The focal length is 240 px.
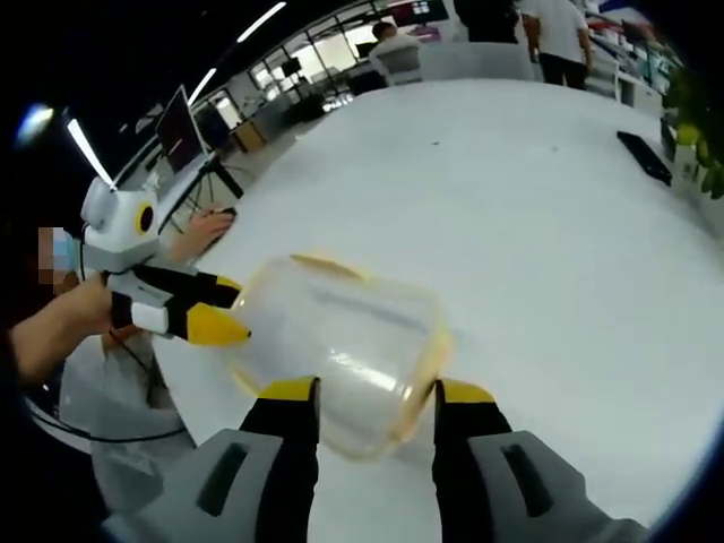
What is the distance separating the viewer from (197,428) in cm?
21.0

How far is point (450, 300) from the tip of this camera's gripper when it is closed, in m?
0.10

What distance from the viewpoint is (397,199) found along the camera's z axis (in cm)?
30.2

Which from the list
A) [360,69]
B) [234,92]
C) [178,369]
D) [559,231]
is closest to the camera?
[559,231]

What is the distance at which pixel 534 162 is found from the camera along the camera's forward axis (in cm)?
25.5

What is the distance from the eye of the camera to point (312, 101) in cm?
391.4

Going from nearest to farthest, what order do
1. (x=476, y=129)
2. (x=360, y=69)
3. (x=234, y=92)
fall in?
(x=476, y=129)
(x=360, y=69)
(x=234, y=92)

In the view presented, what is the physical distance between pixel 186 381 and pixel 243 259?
23.0 centimetres

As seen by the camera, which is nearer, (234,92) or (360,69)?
(360,69)

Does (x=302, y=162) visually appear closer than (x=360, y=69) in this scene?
Yes

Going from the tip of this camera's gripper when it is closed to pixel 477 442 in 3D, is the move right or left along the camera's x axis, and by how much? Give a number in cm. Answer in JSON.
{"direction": "right", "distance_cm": 2.0}

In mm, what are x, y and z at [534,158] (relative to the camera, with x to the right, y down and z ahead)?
(238, -171, 260)

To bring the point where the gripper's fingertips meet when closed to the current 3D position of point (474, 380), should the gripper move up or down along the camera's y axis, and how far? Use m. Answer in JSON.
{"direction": "down", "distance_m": 0.024}

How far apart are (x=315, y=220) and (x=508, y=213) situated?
0.861 feet

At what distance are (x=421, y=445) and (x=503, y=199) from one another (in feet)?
0.86

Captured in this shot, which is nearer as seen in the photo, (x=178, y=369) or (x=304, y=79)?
(x=178, y=369)

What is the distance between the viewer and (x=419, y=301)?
21.2cm

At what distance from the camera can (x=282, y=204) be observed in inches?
16.60

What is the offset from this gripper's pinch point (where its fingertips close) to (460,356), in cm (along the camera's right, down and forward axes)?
(5.9, 0.8, 4.3)

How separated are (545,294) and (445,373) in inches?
4.37

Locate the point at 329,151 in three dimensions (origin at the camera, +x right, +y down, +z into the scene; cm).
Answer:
(-9.6, -28.8, 49.5)

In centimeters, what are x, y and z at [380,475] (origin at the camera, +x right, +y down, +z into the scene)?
(0.7, 15.4, 13.6)

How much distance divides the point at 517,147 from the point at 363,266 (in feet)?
1.00

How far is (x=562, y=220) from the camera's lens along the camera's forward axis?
0.641 feet

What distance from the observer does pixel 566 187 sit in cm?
21.4

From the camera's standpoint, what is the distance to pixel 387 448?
152 mm

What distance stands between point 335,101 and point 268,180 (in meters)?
4.57
